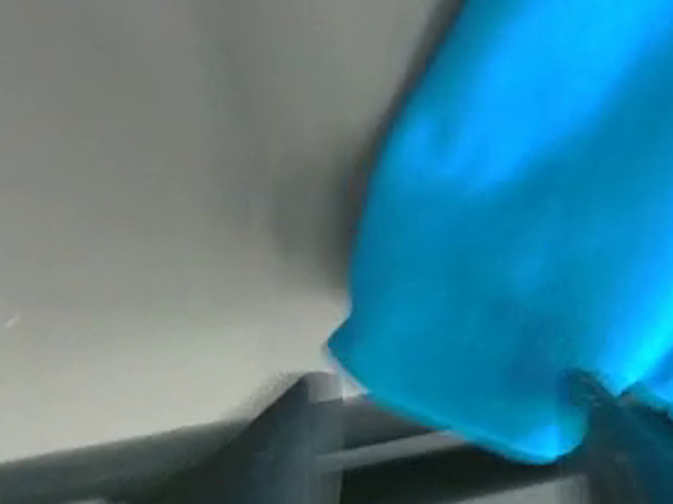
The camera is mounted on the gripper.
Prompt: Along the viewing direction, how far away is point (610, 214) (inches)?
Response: 5.9 inches

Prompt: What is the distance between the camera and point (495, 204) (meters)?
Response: 0.152 meters

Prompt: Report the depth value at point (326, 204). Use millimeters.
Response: 156 millimeters

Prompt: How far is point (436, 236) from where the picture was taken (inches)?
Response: 6.1 inches

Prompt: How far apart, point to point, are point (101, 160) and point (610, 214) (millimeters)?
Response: 78 millimeters

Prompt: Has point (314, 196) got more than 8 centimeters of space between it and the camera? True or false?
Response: true

